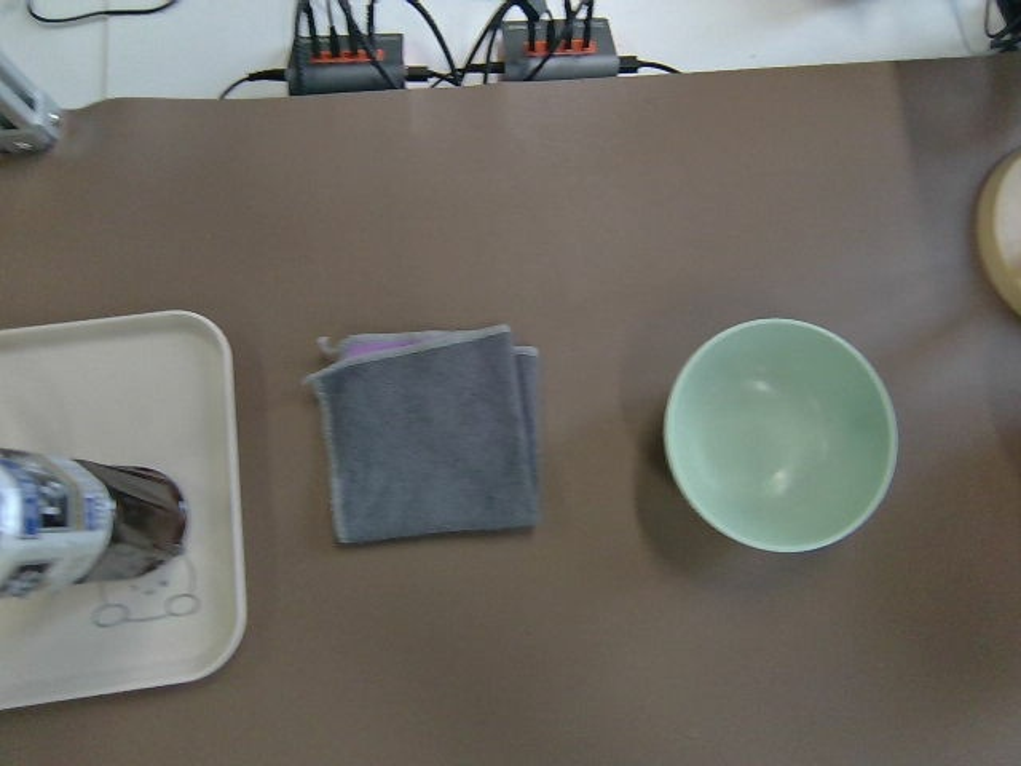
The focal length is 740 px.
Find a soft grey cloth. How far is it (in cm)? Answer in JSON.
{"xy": [426, 410], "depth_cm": 46.4}
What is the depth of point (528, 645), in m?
0.448
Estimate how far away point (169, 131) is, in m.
0.500
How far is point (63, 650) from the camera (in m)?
0.434
